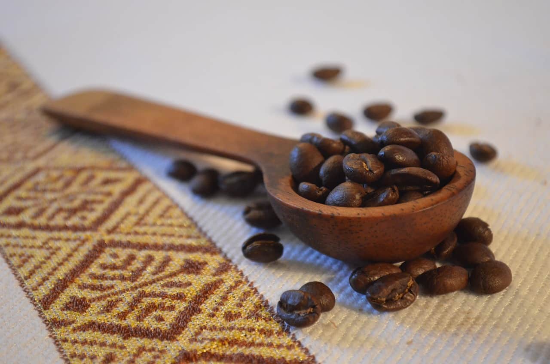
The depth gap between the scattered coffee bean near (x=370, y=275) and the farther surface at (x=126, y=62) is 138 millimeters.
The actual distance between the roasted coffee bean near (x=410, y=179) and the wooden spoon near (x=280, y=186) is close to 29 millimeters.
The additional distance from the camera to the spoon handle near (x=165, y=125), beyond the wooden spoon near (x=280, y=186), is 45 millimeters.
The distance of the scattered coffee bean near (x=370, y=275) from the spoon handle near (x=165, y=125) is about 82 millimeters.
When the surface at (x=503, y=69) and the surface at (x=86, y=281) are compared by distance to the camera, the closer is the surface at (x=86, y=281).
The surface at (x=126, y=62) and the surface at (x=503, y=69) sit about 134 millimeters from each other.
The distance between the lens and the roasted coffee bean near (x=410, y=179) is 160 millimeters.
